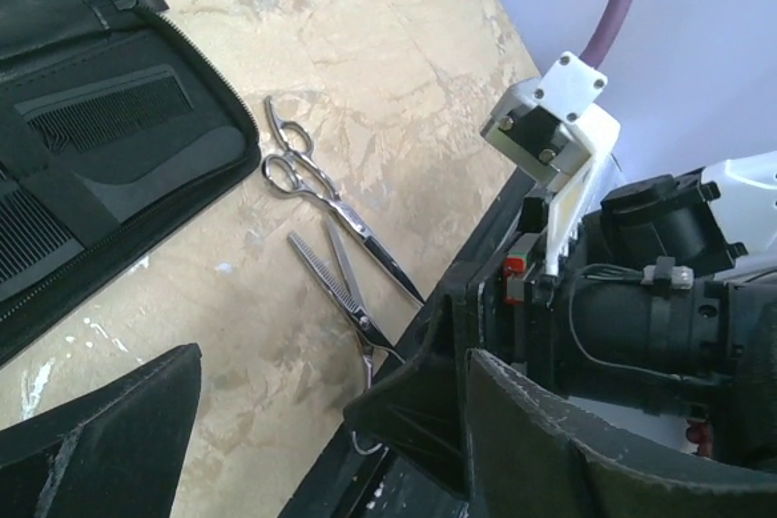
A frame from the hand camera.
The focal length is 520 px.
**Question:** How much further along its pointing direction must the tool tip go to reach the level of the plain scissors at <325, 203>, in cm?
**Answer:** Still 17.0 cm.

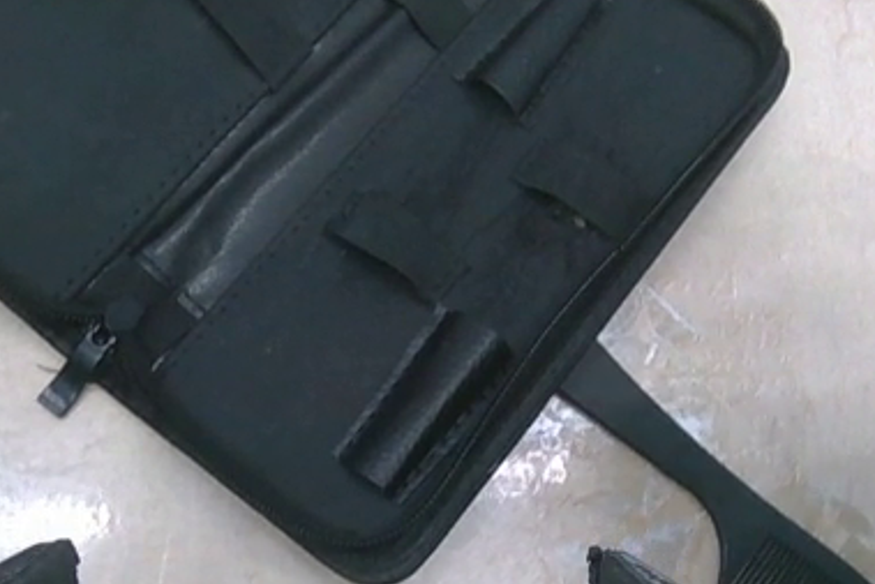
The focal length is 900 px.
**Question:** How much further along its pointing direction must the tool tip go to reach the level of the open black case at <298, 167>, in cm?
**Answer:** Still 15.2 cm.

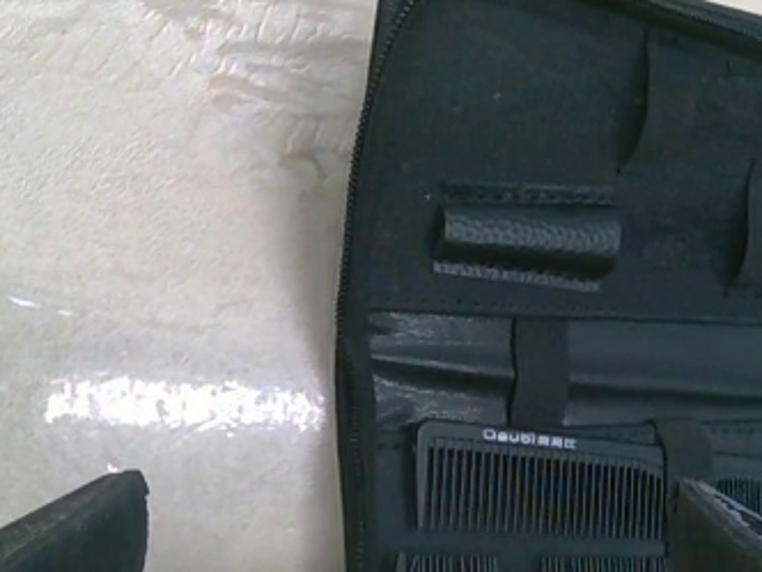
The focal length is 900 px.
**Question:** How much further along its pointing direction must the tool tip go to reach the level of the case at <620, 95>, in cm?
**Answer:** Still 13.0 cm.

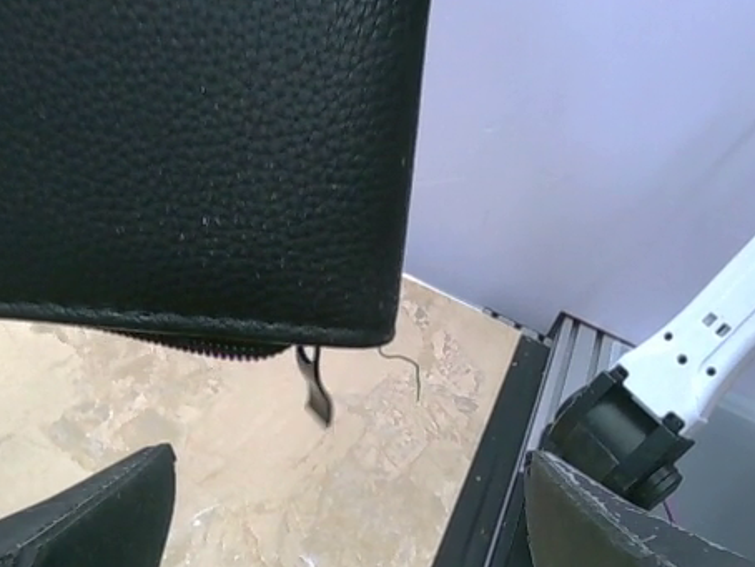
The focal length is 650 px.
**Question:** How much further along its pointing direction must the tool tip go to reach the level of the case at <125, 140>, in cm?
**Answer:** Still 2.1 cm.

